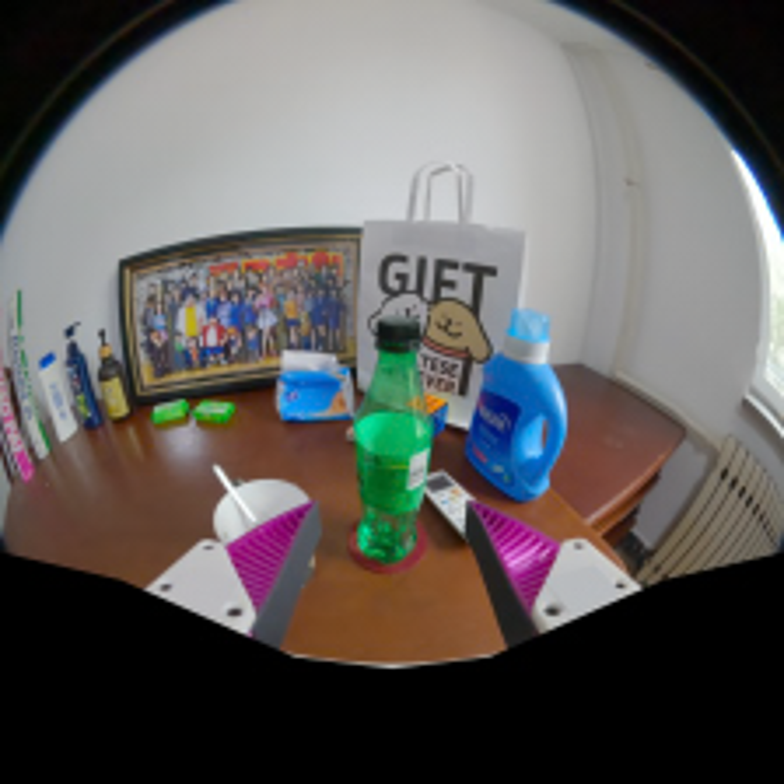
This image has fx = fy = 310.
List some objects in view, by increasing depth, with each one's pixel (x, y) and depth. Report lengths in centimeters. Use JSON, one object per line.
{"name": "green plastic bottle", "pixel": [393, 432], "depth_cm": 21.7}
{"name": "white bowl", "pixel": [271, 498], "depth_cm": 27.3}
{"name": "red round coaster", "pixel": [414, 554], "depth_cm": 30.3}
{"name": "blue detergent bottle", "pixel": [519, 418], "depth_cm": 35.6}
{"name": "white remote control", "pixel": [449, 498], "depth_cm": 36.4}
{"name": "white gift bag", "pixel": [463, 281], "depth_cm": 44.8}
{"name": "small green packet", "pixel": [166, 411], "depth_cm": 50.3}
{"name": "small green packet", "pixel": [211, 411], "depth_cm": 51.6}
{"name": "blue tissue pack", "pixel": [323, 393], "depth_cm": 54.7}
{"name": "framed group photo", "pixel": [211, 316], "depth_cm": 57.2}

